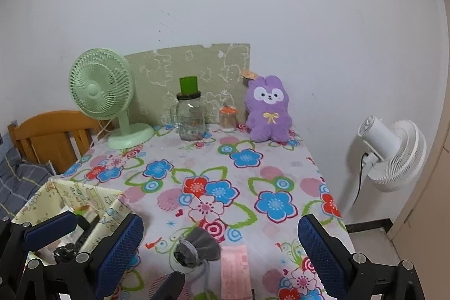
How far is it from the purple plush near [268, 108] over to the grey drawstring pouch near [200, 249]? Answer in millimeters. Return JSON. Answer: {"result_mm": 431}
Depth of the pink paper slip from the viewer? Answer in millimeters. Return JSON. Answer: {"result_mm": 229}
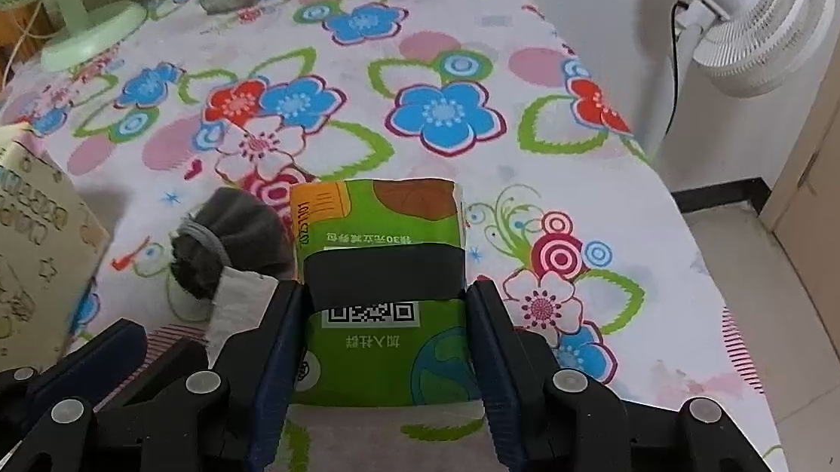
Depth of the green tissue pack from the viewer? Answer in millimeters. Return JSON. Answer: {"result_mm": 114}
